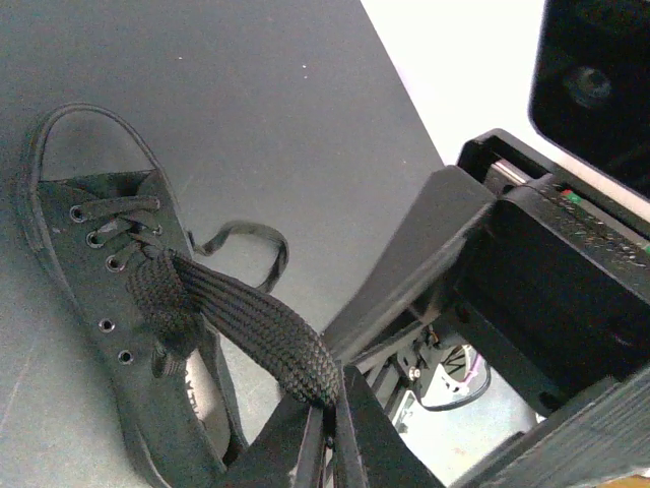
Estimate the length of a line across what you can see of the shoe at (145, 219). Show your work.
Physical size ≈ 21.0 cm
Edges: (92, 106), (238, 415)
Size in the image = √((238 - 92)² + (415 - 106)²) = 342 px
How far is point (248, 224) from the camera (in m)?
0.350
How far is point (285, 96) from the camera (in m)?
0.421
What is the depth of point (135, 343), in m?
0.221
